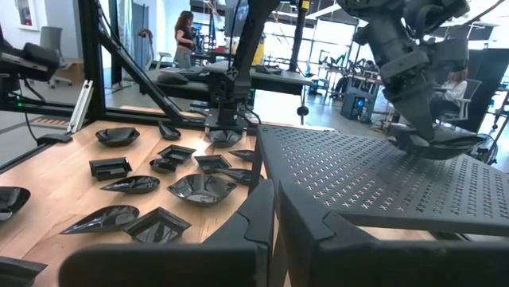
> Determine if the black teardrop plate near (202,190) is positioned left of the end effector.
Yes
> How deep is the black teardrop plate near (202,190) relative to the fingertips, in the gripper's pointing direction?
Around 26.3 cm
